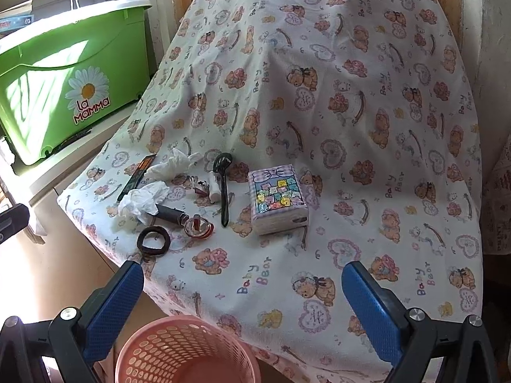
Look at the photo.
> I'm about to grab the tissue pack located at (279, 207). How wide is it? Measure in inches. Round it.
2 inches
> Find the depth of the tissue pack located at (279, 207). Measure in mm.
221 millimeters
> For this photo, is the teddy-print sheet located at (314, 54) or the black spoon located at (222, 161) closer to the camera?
The teddy-print sheet
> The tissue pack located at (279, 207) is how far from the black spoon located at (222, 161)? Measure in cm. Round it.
12 centimeters
